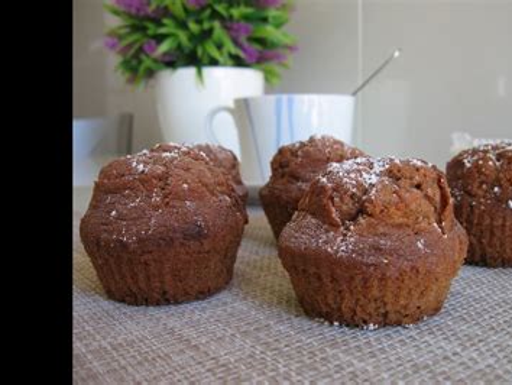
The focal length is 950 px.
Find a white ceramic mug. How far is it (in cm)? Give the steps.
Location: (282, 126)
Edges: (211, 141), (355, 106)
Size in pixels = √((355 - 211)² + (141 - 106)²) = 148 px
Physical size ≈ 10.5 cm
Distance = focal length × physical size / size in pixels = 950 × 10.5 / 148 = 67.4 cm
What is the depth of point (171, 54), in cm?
73.2
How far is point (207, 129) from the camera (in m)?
0.711
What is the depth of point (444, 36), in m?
0.720
